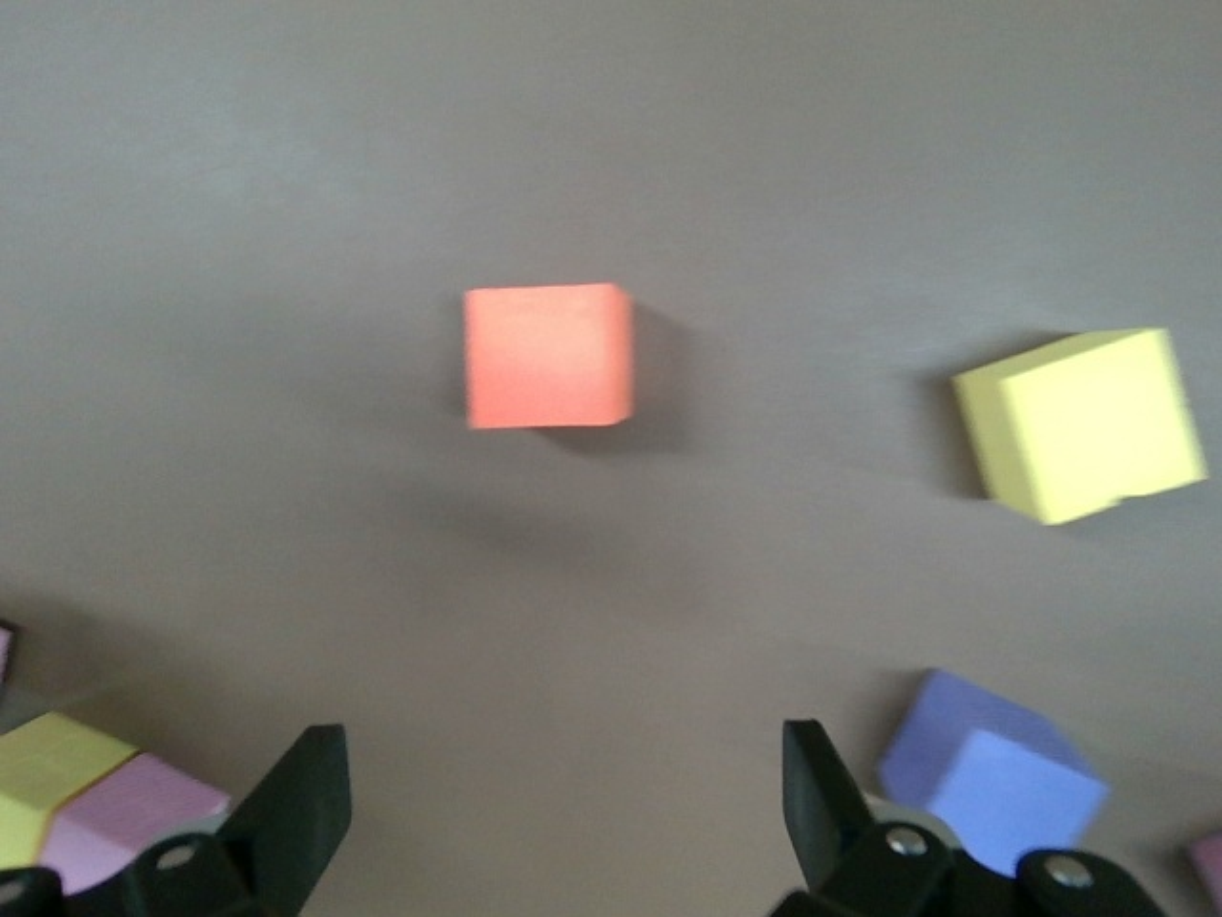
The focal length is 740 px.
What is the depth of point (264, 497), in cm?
40.0
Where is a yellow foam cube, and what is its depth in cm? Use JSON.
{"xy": [1079, 421], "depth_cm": 28.5}
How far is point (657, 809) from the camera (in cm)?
39.3
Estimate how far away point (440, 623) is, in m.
0.396
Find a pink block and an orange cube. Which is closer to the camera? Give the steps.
Pink block: pixel (138, 803), depth ≈ 40.1 cm
Orange cube: pixel (548, 348), depth ≈ 31.0 cm
Compare the depths: 31.0 < 40.1
Closer: orange cube
